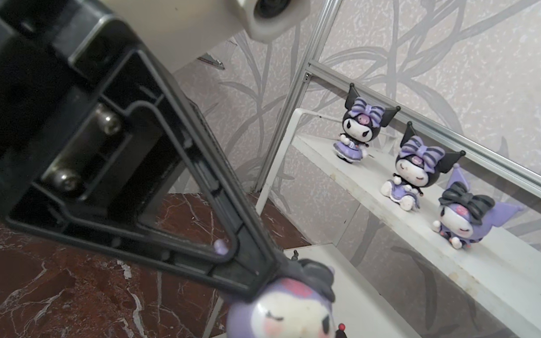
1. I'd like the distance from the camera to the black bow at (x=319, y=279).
10.1 cm
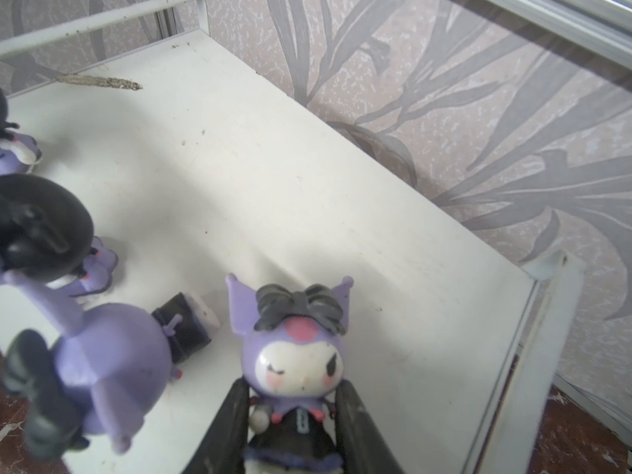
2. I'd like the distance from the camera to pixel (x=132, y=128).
15.0 cm
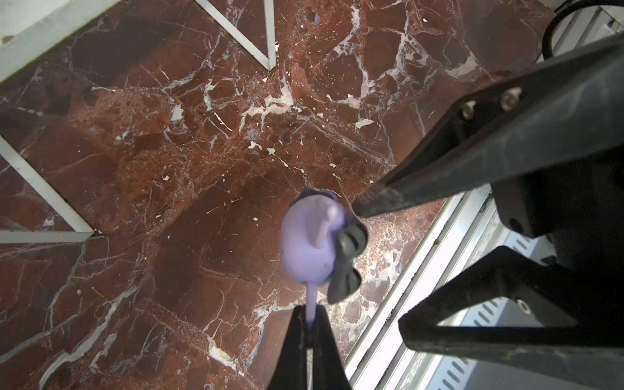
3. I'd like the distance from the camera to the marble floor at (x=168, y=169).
26.2 cm
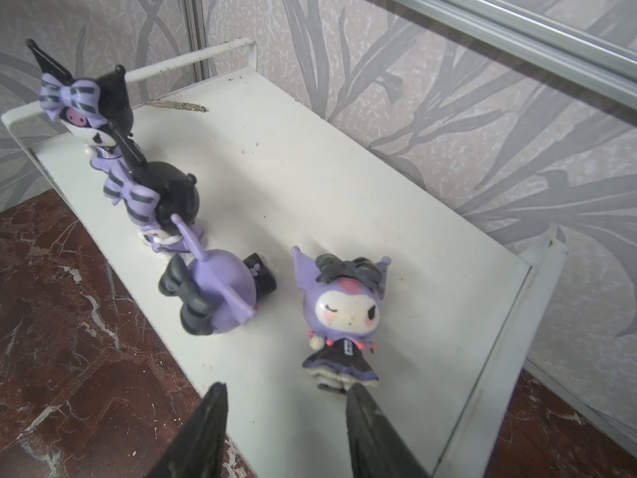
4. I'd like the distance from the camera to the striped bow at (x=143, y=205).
10.3 cm
